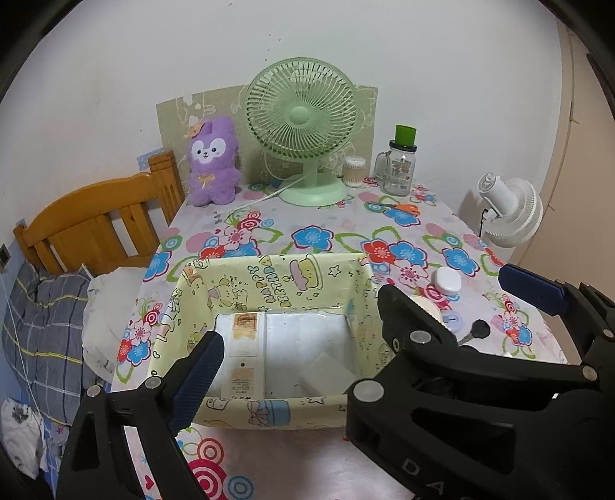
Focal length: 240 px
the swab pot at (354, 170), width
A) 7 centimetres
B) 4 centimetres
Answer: A) 7 centimetres
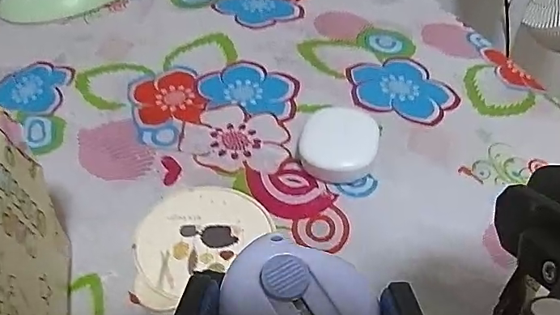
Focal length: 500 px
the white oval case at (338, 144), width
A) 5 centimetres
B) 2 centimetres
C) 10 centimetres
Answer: A) 5 centimetres
